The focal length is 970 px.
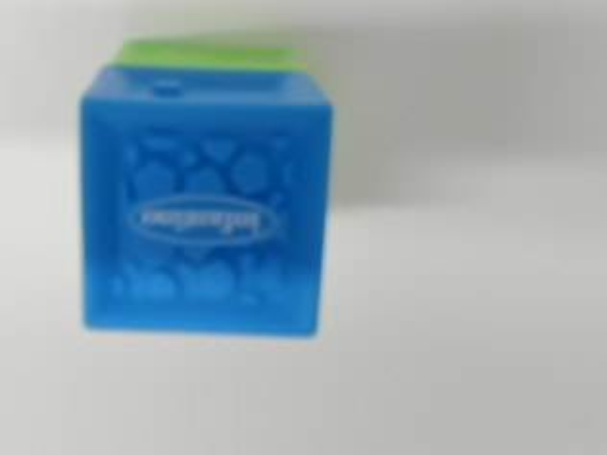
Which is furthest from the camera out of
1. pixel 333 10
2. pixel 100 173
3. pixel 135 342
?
pixel 135 342

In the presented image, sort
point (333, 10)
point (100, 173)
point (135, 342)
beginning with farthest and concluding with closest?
point (135, 342) → point (333, 10) → point (100, 173)

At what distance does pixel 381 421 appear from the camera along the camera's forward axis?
0.342 metres

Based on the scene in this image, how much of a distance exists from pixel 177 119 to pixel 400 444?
0.182 metres

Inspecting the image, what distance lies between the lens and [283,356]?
0.333m

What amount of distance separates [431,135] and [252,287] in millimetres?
119

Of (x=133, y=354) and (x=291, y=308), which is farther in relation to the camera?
(x=133, y=354)

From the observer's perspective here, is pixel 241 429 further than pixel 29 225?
Yes

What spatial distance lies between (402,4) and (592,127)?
2.85 inches

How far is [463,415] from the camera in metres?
0.344

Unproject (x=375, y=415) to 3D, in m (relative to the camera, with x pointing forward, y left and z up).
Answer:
(0.341, -0.025, -0.065)

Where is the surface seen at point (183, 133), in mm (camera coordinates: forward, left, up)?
(205, 25, 20)

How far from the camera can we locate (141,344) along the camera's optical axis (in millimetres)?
327

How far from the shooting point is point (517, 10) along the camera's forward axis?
12.07 inches

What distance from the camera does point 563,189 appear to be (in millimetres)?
324

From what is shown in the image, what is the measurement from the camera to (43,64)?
0.298 meters

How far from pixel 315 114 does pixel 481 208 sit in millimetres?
131

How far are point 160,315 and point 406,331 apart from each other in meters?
0.136

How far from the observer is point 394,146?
31.5cm

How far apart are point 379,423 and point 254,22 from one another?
0.473ft

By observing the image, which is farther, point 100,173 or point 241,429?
point 241,429

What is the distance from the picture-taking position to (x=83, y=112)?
0.200 metres

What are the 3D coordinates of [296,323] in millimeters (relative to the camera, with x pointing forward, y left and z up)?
(219, 2, -22)
